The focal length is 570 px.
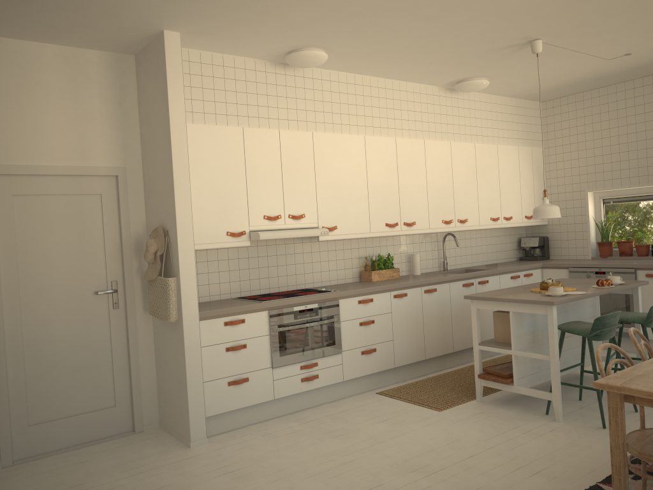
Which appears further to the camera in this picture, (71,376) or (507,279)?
(507,279)

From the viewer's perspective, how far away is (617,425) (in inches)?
91.8

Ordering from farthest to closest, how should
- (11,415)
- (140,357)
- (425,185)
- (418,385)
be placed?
1. (425,185)
2. (418,385)
3. (140,357)
4. (11,415)

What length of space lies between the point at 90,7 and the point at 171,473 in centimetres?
291

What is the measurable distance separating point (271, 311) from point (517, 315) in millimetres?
1881

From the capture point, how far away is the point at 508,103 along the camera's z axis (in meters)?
6.67

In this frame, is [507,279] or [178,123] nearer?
[178,123]

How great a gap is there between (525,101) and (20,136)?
551 centimetres

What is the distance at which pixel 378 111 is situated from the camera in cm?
544

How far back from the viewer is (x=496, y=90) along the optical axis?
631cm

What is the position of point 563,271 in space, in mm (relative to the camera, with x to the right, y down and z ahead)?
(2668, 345, 6369)

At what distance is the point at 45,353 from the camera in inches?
157

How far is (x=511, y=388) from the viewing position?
14.1 feet

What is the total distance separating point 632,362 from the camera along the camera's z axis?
274 cm

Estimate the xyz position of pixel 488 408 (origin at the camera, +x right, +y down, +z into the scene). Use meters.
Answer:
(1.26, 1.30, 4.38)

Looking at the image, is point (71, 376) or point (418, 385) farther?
point (418, 385)

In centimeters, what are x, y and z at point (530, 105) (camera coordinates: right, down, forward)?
(251, -166, 694)

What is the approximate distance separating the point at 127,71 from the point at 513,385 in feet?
12.5

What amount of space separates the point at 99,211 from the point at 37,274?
2.03 feet

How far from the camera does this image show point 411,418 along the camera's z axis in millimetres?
4272

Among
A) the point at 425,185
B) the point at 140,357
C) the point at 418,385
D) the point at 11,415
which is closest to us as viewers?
the point at 11,415

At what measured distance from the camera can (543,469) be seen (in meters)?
3.25

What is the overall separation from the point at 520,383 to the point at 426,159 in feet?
8.10
